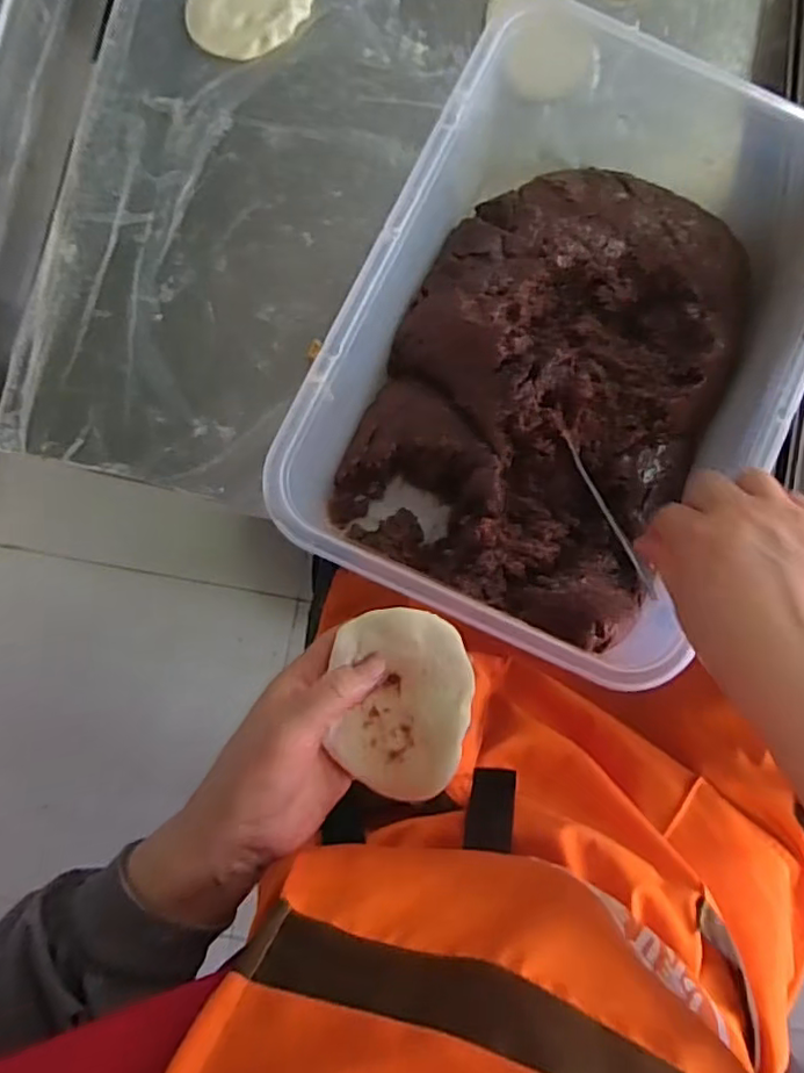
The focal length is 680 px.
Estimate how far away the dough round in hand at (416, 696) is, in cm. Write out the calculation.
Opposite edges: (401, 606), (401, 802)
True size: about 10.4 cm
Apparent size = 802 - 606 = 196 px
Distance from the camera = focal length * true size / apparent size = 680 * 10.4 / 196 = 36.1 cm
